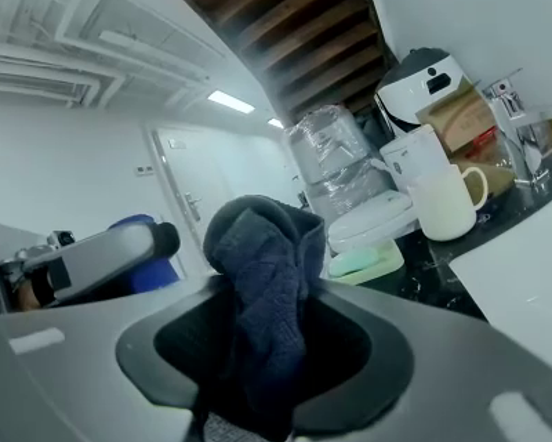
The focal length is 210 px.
Prompt: The surface at (396, 36) — depth (centimeters)? Answer in JSON.
Response: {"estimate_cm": 127.5}

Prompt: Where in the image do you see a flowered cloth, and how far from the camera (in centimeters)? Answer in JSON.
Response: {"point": null, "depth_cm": null}

Prompt: How far is the dark blue cloth at (264, 301) from me, looking through this camera (centimeters)? Answer in JSON.
Response: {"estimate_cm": 9.5}

